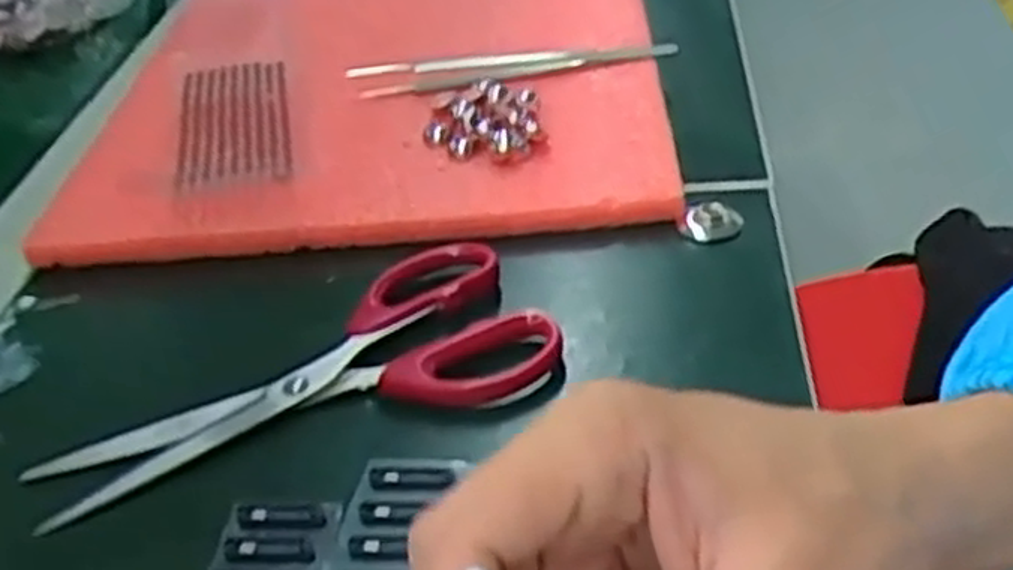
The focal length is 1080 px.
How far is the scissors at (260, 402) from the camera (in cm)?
35.6
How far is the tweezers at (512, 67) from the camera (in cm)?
50.1
